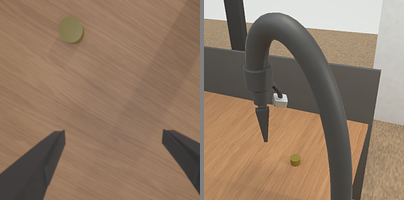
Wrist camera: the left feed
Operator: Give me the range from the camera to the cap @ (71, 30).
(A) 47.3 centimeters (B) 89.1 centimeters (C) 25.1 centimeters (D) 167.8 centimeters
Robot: (C) 25.1 centimeters
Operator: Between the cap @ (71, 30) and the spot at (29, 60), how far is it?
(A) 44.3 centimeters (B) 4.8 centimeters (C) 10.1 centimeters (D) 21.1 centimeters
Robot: (C) 10.1 centimeters
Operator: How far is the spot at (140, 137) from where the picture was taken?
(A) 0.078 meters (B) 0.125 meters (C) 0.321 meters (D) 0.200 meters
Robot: (C) 0.321 meters
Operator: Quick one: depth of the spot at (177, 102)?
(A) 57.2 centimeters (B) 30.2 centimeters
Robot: (B) 30.2 centimeters
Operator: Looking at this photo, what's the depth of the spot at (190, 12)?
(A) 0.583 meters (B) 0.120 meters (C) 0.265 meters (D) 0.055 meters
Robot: (C) 0.265 meters
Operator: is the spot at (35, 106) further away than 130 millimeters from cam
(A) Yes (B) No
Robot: (A) Yes
